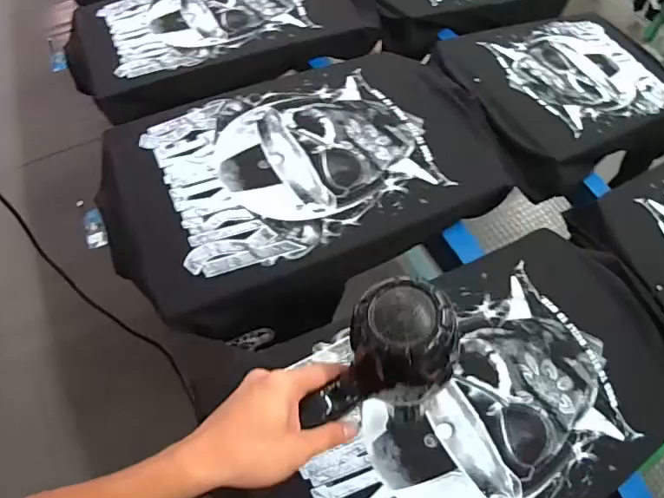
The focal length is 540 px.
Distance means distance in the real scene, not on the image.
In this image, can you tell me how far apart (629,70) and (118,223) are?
1216 mm

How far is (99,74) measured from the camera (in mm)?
972

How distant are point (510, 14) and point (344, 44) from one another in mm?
512

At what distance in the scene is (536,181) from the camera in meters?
0.959

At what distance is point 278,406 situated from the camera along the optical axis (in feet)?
1.200

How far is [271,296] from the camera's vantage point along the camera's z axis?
764 mm

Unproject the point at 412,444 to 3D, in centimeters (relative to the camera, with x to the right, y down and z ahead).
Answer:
(10.1, 24.6, 63.3)

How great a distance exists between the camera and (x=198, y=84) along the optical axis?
102.8 centimetres

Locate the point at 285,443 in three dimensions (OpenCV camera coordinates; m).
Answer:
(-0.031, 0.137, 0.356)

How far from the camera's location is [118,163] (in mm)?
853

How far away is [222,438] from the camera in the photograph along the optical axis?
34.9 cm

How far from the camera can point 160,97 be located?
999mm

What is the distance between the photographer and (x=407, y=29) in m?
1.253

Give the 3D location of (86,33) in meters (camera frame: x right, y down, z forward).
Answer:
(-0.565, -0.488, 1.063)
